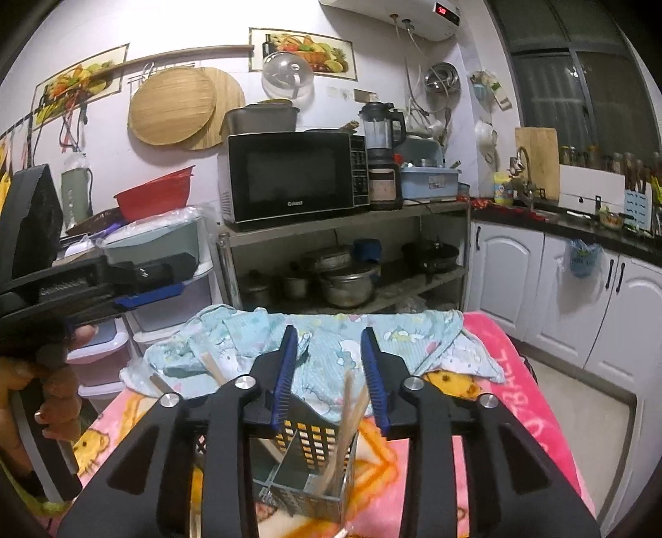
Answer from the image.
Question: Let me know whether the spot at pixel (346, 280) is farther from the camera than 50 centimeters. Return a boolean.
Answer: true

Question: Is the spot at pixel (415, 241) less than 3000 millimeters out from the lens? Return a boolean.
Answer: true

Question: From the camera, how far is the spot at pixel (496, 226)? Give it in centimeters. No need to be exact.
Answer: Maybe 105 centimeters.

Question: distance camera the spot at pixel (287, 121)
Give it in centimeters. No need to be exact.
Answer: About 67 centimeters from the camera.

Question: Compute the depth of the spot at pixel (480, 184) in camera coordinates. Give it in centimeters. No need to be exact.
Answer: About 133 centimeters from the camera.

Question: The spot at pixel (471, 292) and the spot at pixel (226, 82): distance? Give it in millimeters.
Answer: Best guess: 1621 millimeters.

